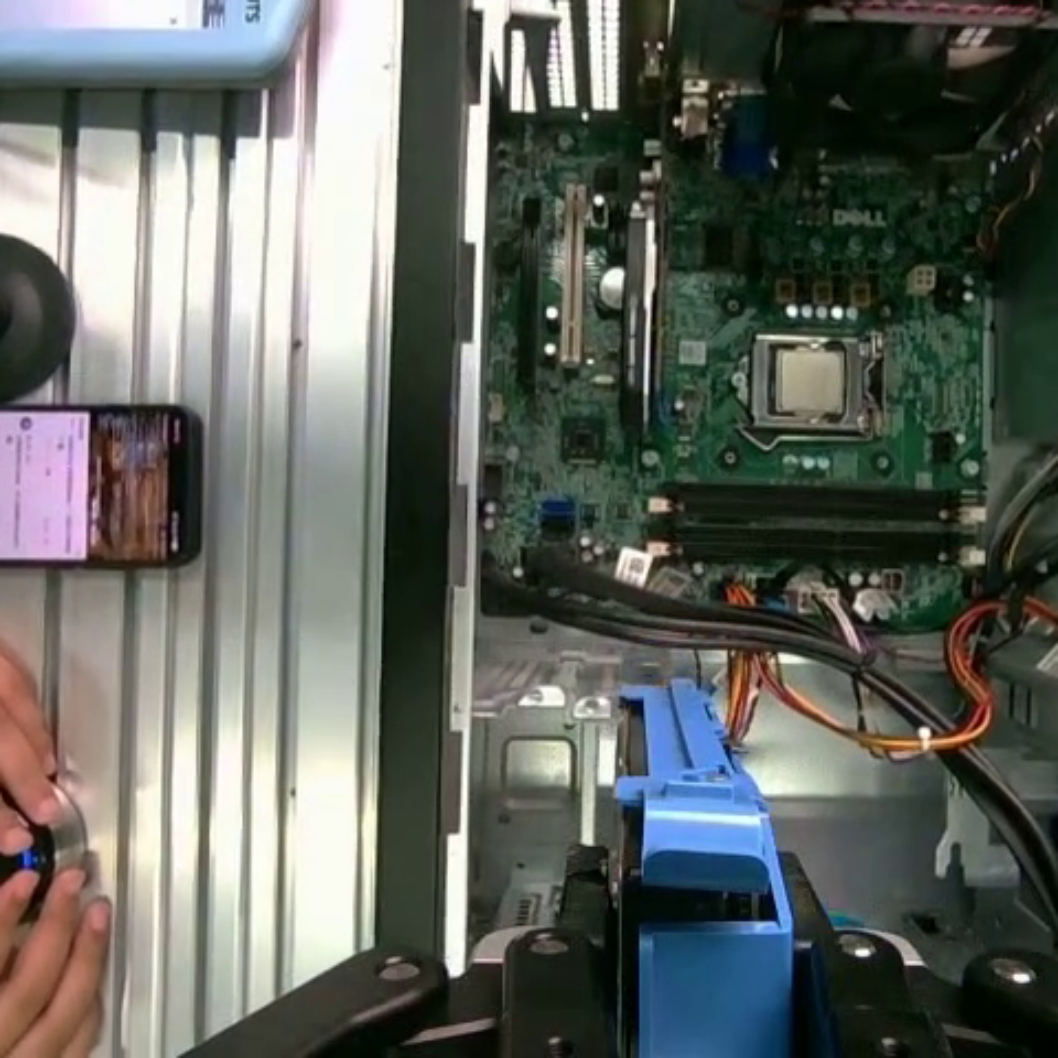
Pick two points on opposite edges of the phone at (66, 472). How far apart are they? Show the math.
Physical span ≈ 7.7 cm
Opposite edges: (66, 406), (66, 565)
Apparent span = 565 - 406 = 159 px
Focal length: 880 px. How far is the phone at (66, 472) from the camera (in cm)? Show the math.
Distance = focal length × physical span / apparent span = 880 × 7.7 / 159 = 42.6 cm
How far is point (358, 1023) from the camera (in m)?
0.093
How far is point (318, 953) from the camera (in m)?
0.431
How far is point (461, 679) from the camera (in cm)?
27.1
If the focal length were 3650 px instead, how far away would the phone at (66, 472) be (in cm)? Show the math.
Distance = focal length × physical span / apparent span = 3650 × 7.7 / 159 = 176.8 cm
